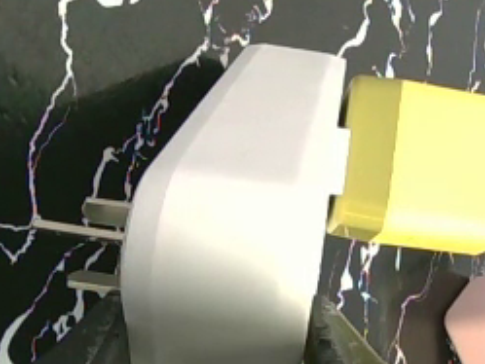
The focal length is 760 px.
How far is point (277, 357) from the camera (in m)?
0.131
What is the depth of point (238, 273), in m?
0.123
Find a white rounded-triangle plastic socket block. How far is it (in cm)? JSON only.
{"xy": [221, 257], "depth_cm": 12.2}
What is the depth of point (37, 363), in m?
0.107
